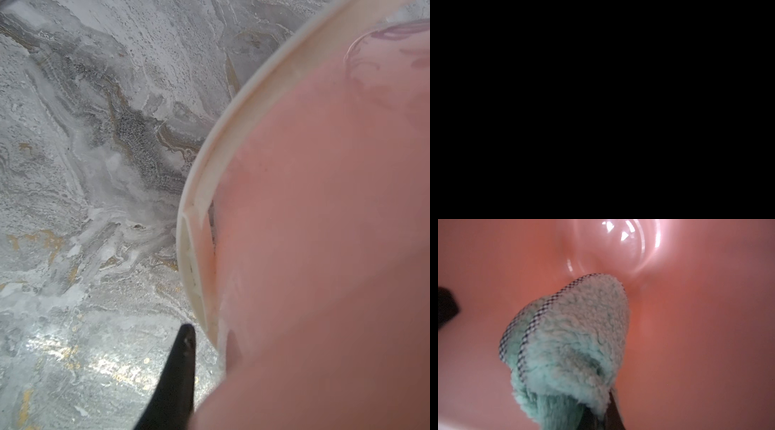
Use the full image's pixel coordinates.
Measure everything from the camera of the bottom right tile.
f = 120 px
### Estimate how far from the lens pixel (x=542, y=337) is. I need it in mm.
The depth is 67 millimetres.

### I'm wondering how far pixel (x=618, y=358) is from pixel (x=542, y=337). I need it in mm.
Just about 49 millimetres.

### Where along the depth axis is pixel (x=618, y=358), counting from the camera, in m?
0.079 metres from the camera.

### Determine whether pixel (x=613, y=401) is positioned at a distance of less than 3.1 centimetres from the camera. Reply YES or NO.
NO.

